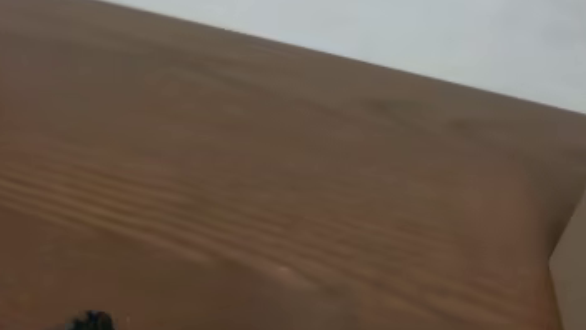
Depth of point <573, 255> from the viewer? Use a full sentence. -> The range from the camera to point <573, 255> is 12.8 in.
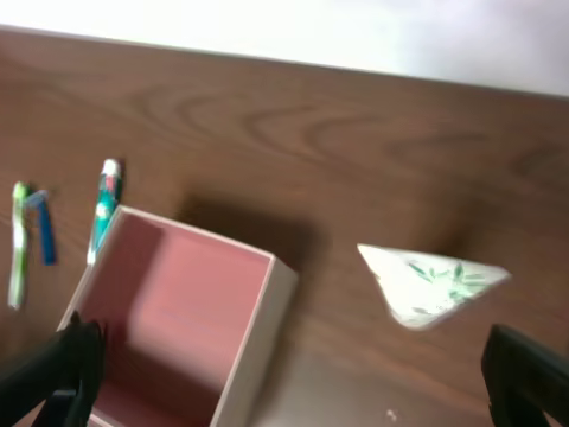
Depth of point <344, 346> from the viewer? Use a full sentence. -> The range from the camera to point <344, 346> is 15.6 in.
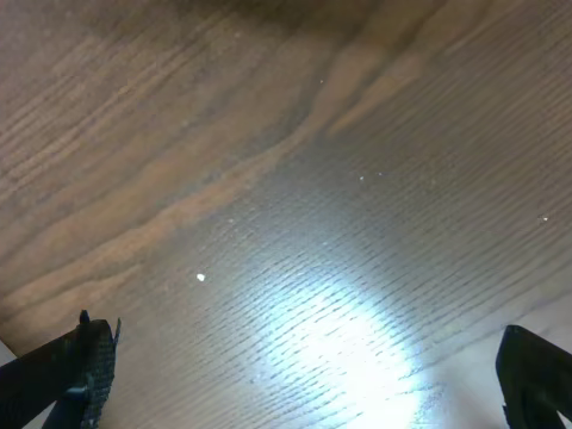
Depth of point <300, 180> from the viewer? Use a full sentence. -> The range from the camera to point <300, 180> is 8.8 in.
